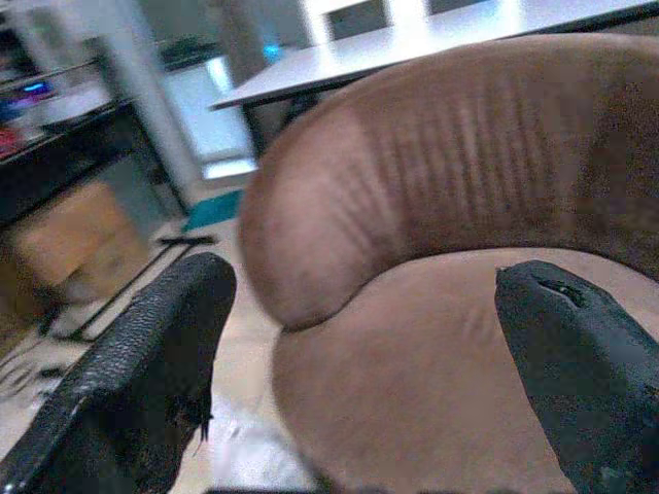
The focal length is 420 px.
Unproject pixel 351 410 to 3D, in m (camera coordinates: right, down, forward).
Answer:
(0.027, 0.237, 0.608)

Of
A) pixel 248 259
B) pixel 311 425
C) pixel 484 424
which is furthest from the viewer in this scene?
pixel 248 259

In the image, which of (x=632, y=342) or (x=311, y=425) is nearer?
(x=632, y=342)

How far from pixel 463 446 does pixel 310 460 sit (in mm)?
231

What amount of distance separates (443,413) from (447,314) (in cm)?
18.3

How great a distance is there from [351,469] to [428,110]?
2.068ft

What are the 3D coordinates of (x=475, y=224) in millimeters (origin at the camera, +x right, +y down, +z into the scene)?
(280, -43, 828)

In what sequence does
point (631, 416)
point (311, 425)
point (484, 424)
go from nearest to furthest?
point (631, 416), point (484, 424), point (311, 425)

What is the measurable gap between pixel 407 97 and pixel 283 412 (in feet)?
2.03

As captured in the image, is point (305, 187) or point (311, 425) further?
point (305, 187)

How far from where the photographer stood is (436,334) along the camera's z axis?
0.66m

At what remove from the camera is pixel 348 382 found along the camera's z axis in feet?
2.11

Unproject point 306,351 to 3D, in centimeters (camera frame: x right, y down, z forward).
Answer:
(-4.7, 18.6, 74.5)

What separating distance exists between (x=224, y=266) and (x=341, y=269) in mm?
711

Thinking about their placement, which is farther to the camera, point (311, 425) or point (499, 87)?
point (499, 87)

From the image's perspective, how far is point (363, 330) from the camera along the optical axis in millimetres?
729

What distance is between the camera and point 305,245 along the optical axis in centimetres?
75.2

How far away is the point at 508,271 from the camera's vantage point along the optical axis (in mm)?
97

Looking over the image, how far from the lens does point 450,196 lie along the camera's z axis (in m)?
0.82

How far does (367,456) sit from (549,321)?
1.808 feet

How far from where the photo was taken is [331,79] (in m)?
0.98

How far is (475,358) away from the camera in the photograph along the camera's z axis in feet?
1.98

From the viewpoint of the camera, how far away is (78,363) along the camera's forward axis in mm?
62
